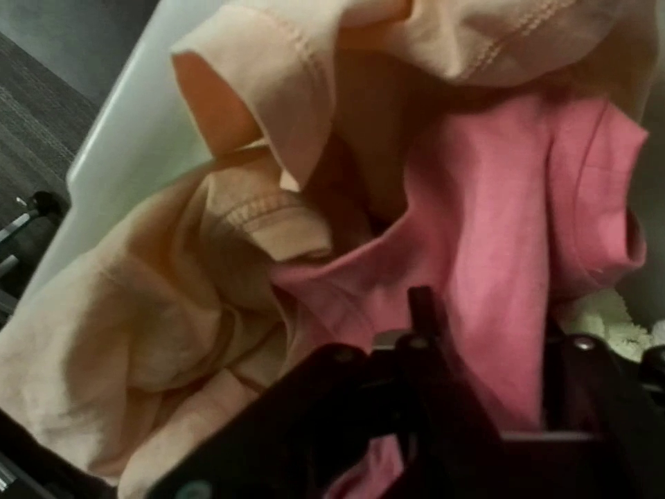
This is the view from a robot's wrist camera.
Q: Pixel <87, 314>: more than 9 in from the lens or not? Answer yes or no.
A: No
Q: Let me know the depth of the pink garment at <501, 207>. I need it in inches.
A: Roughly 5 in
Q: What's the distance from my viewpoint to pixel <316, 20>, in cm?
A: Roughly 10 cm
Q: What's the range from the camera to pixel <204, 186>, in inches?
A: Roughly 6 in
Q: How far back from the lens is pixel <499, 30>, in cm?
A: Roughly 12 cm
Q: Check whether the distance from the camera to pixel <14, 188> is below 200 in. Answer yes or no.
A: Yes
